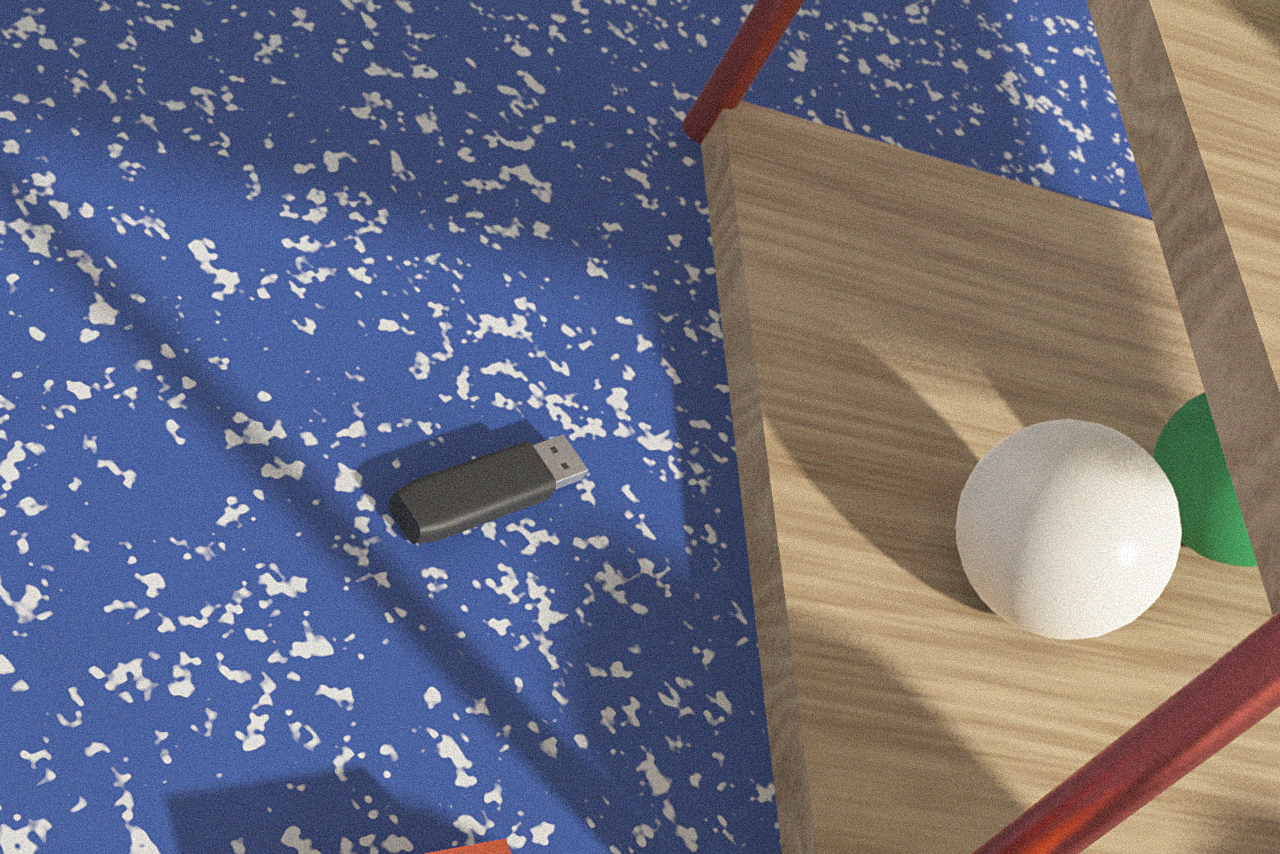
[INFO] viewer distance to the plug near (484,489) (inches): 18.7
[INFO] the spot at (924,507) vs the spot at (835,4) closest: spot at (924,507)
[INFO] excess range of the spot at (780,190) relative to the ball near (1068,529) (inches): 4.2
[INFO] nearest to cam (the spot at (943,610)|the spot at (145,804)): spot at (145,804)
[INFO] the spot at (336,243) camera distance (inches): 20.3
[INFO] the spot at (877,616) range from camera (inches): 19.5
